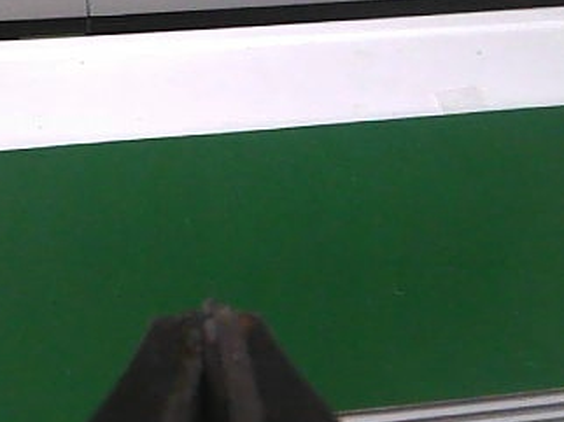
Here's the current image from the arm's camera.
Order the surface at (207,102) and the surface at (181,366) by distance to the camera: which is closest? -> surface at (181,366)
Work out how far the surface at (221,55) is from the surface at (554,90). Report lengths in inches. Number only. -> 8.2
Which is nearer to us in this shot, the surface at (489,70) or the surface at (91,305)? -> surface at (91,305)
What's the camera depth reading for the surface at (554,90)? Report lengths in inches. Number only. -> 21.8
